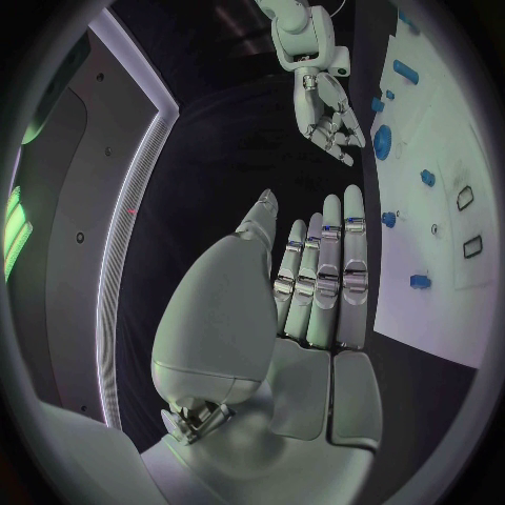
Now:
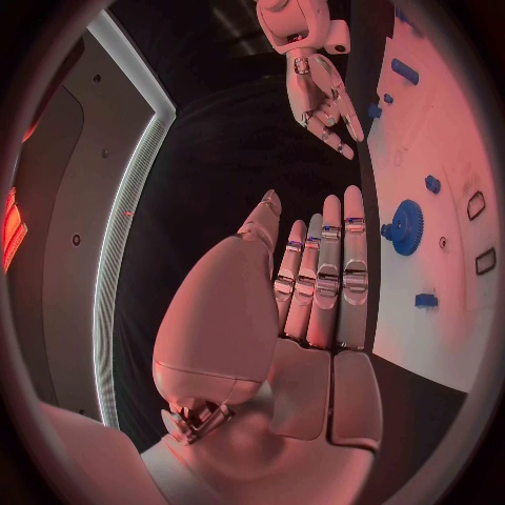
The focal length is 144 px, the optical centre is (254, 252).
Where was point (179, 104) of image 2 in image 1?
[182, 103]
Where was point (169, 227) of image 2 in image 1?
[173, 225]
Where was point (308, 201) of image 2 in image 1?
[308, 199]
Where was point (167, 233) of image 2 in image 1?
[171, 230]
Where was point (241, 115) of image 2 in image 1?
[244, 115]
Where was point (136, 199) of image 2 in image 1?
[139, 197]
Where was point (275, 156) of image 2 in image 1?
[277, 155]
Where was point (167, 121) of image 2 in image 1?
[170, 120]
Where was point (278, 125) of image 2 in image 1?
[280, 125]
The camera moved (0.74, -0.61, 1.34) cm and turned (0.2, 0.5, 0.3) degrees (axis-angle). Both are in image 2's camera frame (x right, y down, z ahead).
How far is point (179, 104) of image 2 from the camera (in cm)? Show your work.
In image 1: (182, 103)
Lens distortion: too large to triangulate
Depth ~ 109.7 cm
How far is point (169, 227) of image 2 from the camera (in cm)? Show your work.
In image 1: (173, 225)
Lens distortion: too large to triangulate
Depth ~ 78.8 cm
